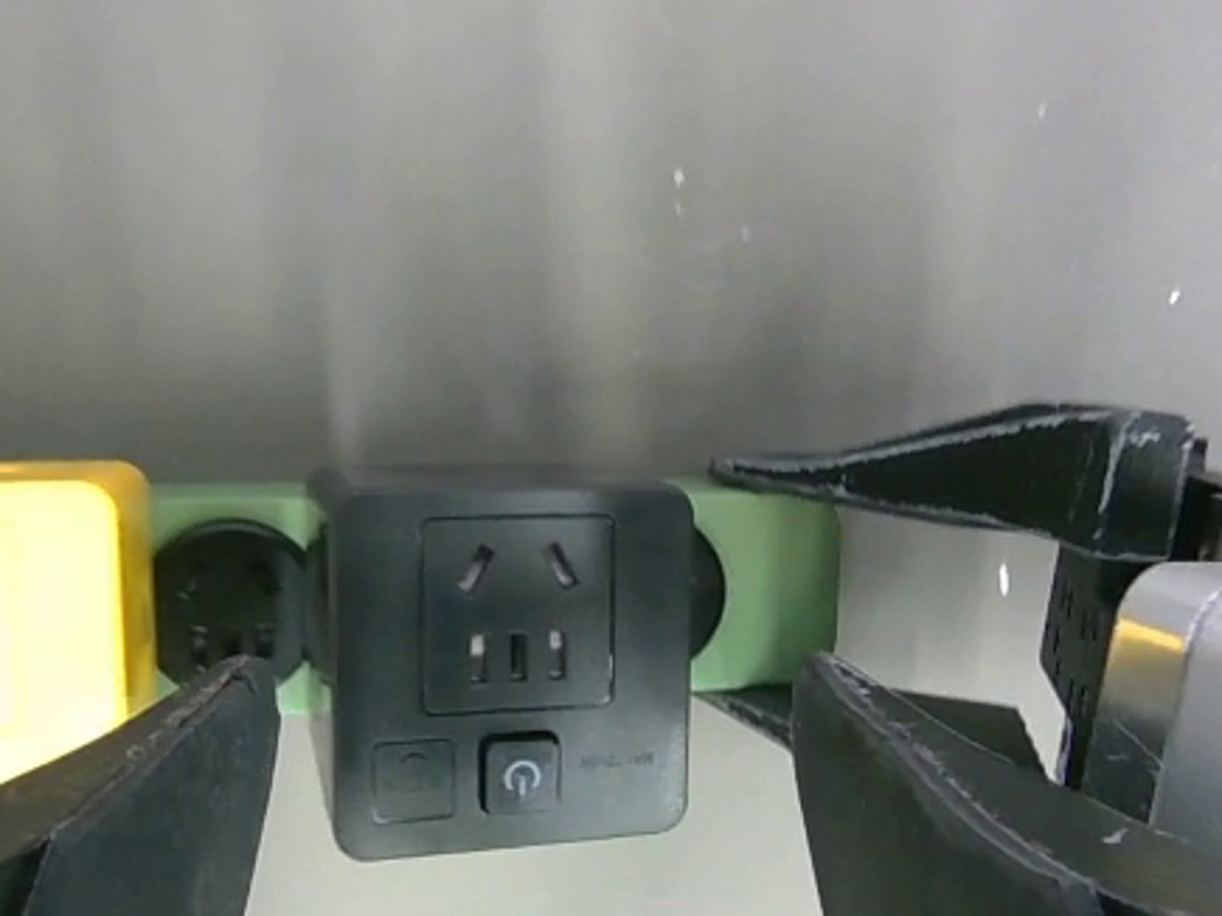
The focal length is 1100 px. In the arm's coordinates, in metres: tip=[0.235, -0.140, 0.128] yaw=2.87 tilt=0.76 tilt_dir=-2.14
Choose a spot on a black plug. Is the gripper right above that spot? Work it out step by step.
Black plug: pixel (504, 653)
Where the gripper would land: (489, 639)
Offset right in the image ~ 0.003 m
Offset up in the image ~ -0.002 m
Image right, in the arm's axes = (cos(yaw), sin(yaw)) = (cos(2.87), sin(2.87)) = (-0.963, 0.268)
Image up, in the arm's axes = (-sin(yaw), cos(yaw)) = (-0.268, -0.963)
Move = offset right * image right + offset up * image up = 0.003 * (-0.963, 0.268) + (-0.002) * (-0.268, -0.963) = (-0.002, 0.003) m
Target = tip + move = (0.235, -0.140) + (-0.002, 0.003) = (0.233, -0.137) m
Distance to move = sqrt((-0.002)**2 + 0.003**2) = 0.004 m
Lined up (within 0.02 m)? 0.004 < 0.02, so yes
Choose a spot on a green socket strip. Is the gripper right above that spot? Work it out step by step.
Green socket strip: pixel (773, 540)
Where the gripper would land: (489, 639)
Offset right in the image ~ 0.080 m
Offset up in the image ~ 0.004 m
Image right, in the arm's axes = (cos(yaw), sin(yaw)) = (cos(2.87), sin(2.87)) = (-0.963, 0.268)
Image up, in the arm's axes = (-sin(yaw), cos(yaw)) = (-0.268, -0.963)
Move = offset right * image right + offset up * image up = 0.080 * (-0.963, 0.268) + 0.004 * (-0.268, -0.963) = (-0.078, 0.018) m
Target = tip + move = (0.235, -0.140) + (-0.078, 0.018) = (0.157, -0.122) m
Distance to move = sqrt((-0.078)**2 + 0.018**2) = 0.080 m
Lined up (within 0.02 m)? 0.080 >= 0.02, so no
